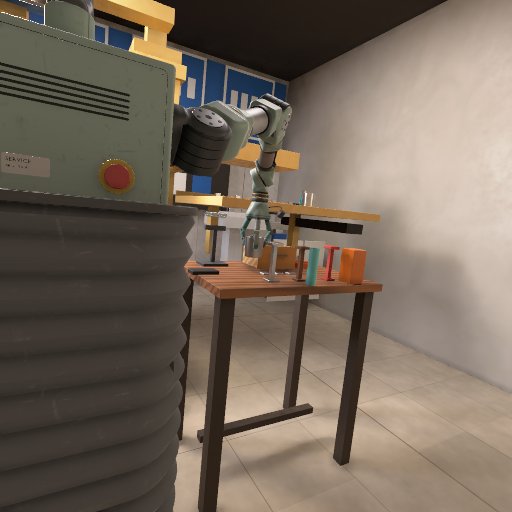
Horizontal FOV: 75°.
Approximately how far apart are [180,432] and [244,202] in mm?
1153

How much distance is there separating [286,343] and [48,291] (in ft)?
8.285

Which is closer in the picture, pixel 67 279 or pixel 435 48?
pixel 67 279

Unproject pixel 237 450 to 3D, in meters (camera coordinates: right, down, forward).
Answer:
(-0.081, 0.849, 1.452)

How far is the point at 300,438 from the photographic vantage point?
157.1cm

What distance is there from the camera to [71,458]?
371mm

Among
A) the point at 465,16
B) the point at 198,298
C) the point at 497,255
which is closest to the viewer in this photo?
the point at 497,255

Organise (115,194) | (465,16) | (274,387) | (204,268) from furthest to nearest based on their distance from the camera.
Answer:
(465,16) → (274,387) → (204,268) → (115,194)

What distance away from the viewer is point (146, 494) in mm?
427

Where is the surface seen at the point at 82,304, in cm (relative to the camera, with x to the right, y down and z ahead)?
(-18.1, 5.1, 34.7)

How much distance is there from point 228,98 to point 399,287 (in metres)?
2.939

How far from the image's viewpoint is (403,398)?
2.028 m

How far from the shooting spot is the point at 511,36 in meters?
2.262

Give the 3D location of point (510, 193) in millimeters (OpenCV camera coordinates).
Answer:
(1720, -422, 2248)

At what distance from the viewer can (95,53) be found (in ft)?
1.416

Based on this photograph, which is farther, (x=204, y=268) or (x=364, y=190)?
(x=364, y=190)

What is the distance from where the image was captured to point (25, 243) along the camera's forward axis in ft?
1.038

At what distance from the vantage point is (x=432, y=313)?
271.1 cm

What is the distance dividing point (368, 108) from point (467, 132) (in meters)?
1.106

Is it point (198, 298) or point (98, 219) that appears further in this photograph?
point (198, 298)

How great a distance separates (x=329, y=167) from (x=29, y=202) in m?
3.801

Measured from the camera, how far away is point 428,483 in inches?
53.94

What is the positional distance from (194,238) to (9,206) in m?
4.026
